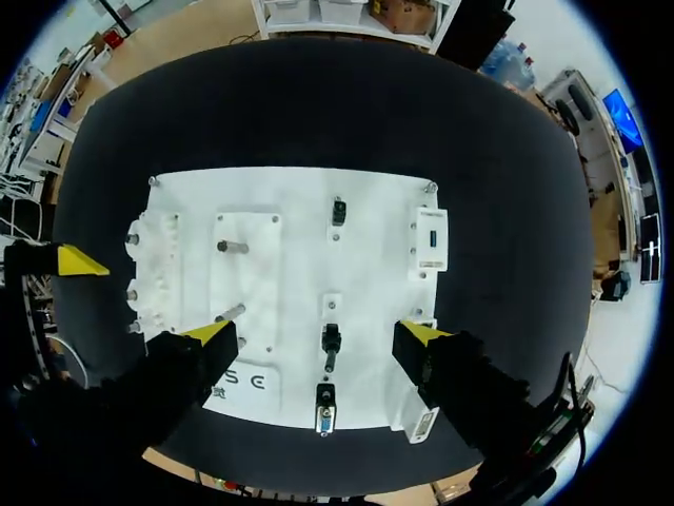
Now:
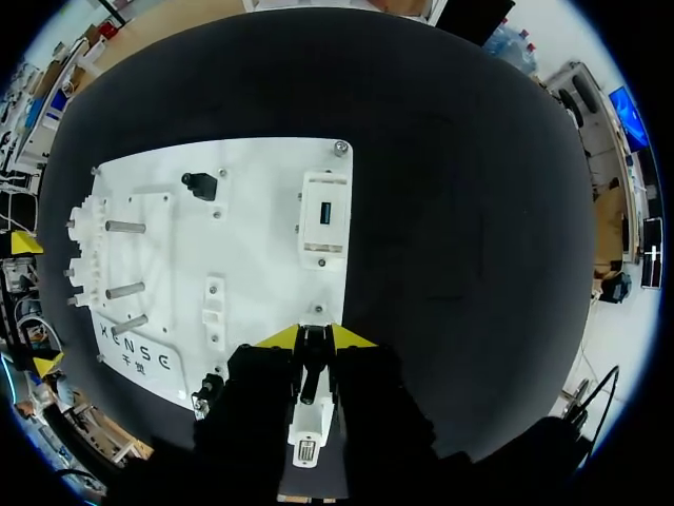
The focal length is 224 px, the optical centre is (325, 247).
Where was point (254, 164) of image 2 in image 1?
[364, 195]
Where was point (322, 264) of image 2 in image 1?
[424, 276]
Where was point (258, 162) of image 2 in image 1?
[367, 194]
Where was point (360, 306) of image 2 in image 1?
[442, 306]
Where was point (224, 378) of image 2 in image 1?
[330, 385]
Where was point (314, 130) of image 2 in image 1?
[404, 168]
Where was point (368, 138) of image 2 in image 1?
[444, 177]
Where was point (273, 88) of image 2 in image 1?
[362, 124]
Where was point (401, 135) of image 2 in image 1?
[462, 175]
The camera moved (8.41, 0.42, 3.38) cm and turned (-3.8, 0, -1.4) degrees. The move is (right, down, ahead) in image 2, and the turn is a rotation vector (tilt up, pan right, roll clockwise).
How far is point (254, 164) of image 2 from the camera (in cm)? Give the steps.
Match in image 1: (364, 195)
Lens distortion: too large to triangulate
Depth ≈ 14.6 cm
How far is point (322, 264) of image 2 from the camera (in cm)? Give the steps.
Match in image 1: (424, 276)
Lens distortion: too large to triangulate
Depth ≈ 14.3 cm
